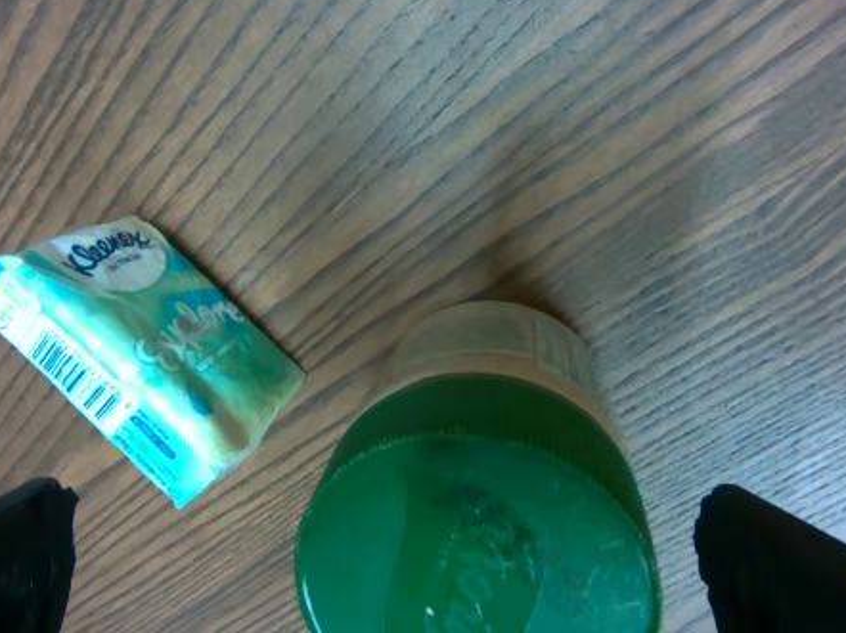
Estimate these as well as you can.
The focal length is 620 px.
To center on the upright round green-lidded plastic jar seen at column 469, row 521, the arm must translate right.
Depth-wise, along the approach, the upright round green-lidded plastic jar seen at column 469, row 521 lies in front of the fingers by 0.006 m.
